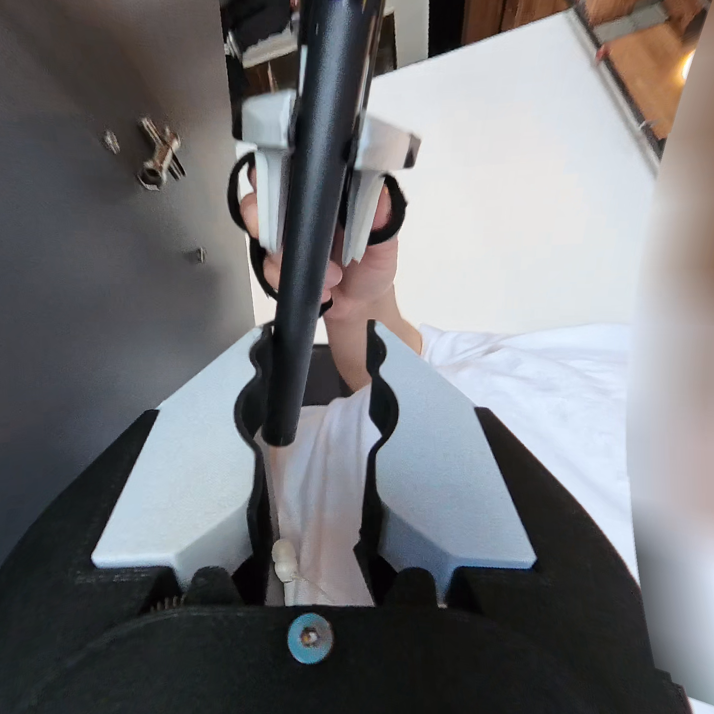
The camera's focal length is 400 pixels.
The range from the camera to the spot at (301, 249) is 12.9 cm.
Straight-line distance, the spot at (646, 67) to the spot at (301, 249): 367.6 cm.
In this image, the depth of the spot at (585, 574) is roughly 6.3 cm.
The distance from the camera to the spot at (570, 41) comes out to 285.7 cm.
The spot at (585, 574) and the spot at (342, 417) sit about 21.5 cm from each other.
